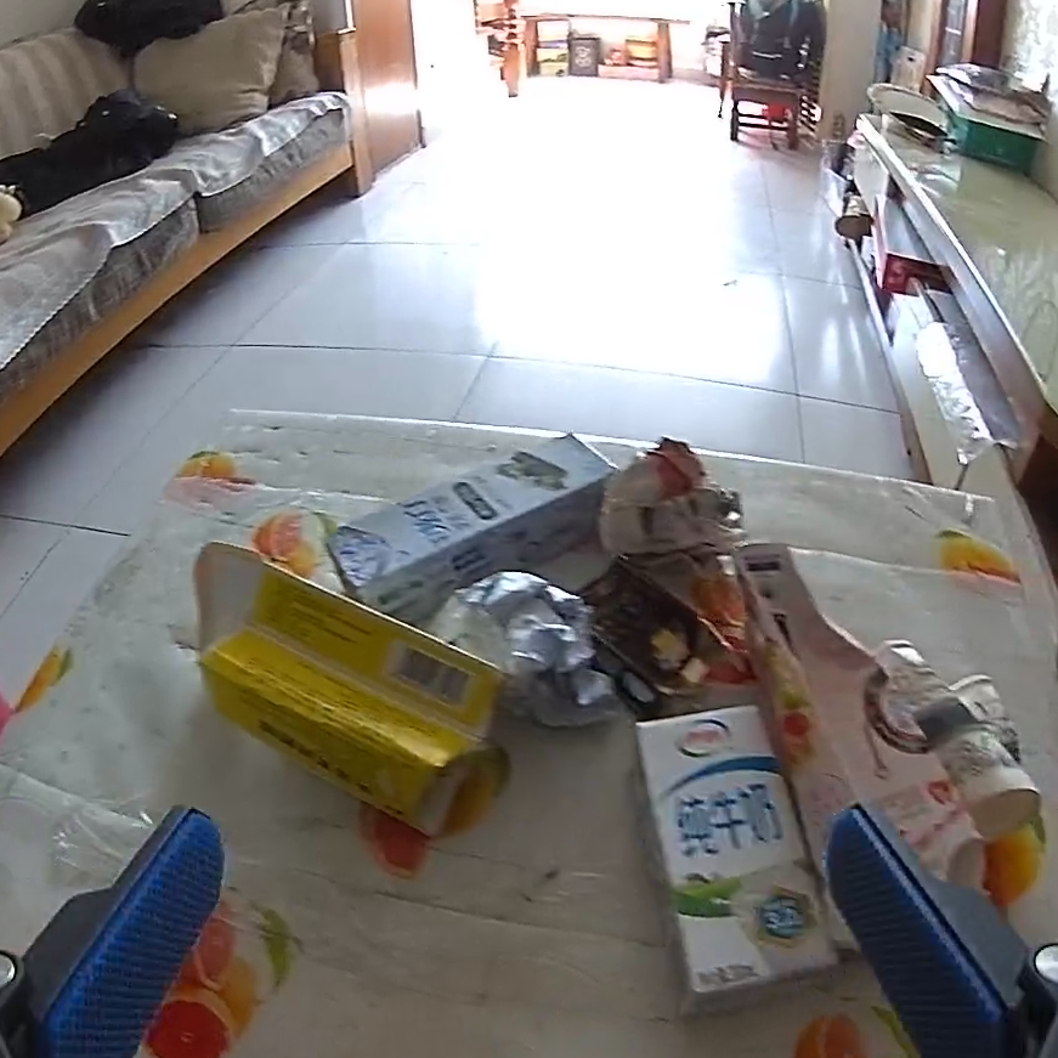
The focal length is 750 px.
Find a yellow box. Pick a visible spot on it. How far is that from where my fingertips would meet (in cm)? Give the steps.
Where the fingertips would meet: at (532, 804), depth ≈ 12.9 cm
Yellow box: at (345, 689), depth ≈ 29.3 cm
Forward = object depth − fingertip depth = 29.3 − 12.9 = 16.4 cm
Right of the fingertips ≈ -7.4 cm
Down from the fingertips ≈ 0.0 cm
Total distance = √(forward² + right² + down²) = √(16.4² + (-7.4)² + 0.0²) = 18.0 cm
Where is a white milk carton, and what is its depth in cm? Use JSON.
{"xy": [750, 926], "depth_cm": 22.4}
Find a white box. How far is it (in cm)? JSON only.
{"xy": [507, 514], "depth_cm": 36.3}
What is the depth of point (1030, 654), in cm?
33.7
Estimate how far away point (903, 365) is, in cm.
115.6
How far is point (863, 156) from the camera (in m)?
1.556
